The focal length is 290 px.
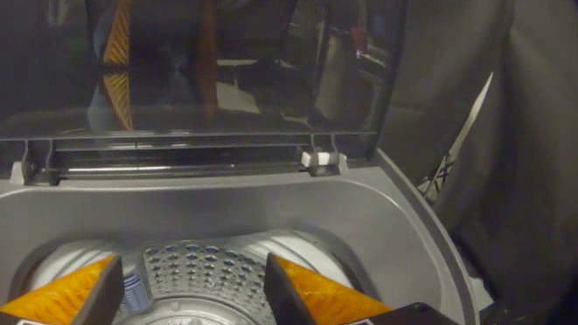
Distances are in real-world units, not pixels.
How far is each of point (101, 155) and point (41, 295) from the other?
135 millimetres

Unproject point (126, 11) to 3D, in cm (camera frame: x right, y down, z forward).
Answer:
(-8.8, -10.3, 12.5)

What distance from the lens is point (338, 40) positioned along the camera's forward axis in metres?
0.194

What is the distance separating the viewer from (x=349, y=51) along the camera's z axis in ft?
0.666

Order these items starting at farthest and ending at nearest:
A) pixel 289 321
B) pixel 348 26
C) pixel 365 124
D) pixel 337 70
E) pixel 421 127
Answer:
pixel 421 127
pixel 365 124
pixel 337 70
pixel 348 26
pixel 289 321

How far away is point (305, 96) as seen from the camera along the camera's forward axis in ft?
0.712

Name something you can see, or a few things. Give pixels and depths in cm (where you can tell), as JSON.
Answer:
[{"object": "drum", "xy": [196, 316]}, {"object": "black cloth wall", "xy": [519, 115]}, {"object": "washing machine", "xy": [196, 211], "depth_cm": 21.4}]

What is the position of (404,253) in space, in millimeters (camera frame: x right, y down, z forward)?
(102, 85, 216)

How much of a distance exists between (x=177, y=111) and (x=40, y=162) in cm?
11.4

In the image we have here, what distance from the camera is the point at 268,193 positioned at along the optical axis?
0.756ft

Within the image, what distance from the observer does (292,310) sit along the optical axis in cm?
10.5

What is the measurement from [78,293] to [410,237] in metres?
0.229

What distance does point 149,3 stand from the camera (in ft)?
0.418

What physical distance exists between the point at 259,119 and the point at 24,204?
19.3 cm

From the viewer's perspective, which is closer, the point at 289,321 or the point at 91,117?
the point at 289,321

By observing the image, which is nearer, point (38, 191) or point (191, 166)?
point (38, 191)

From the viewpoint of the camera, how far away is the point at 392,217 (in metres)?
0.236

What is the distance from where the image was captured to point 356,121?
252mm
